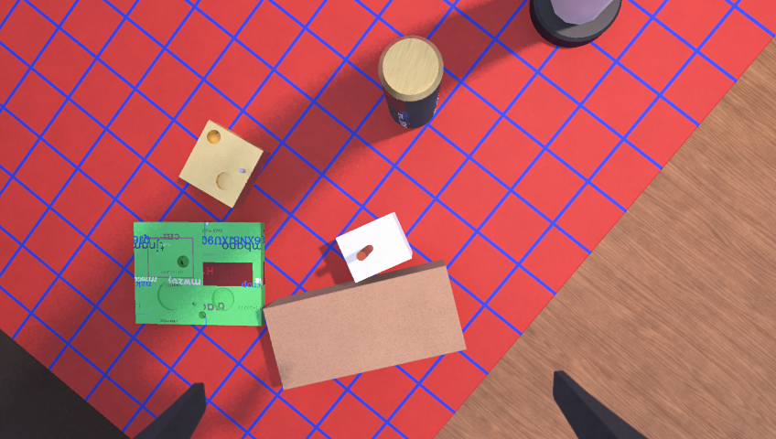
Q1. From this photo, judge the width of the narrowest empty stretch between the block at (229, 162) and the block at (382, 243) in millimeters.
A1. Approximately 120mm

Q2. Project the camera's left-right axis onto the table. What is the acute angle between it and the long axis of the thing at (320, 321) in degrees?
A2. Approximately 14°

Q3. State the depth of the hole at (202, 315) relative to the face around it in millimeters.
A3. Approximately 9mm

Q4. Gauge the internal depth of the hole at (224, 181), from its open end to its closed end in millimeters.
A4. Approximately 5mm

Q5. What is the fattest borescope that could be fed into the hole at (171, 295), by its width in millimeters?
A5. Approximately 34mm

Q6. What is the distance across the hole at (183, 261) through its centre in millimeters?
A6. Approximately 14mm

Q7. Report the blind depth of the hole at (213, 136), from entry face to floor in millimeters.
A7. Approximately 17mm

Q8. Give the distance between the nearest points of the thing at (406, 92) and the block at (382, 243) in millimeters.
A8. Approximately 94mm

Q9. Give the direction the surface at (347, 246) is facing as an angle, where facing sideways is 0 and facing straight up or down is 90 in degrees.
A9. Approximately 90°

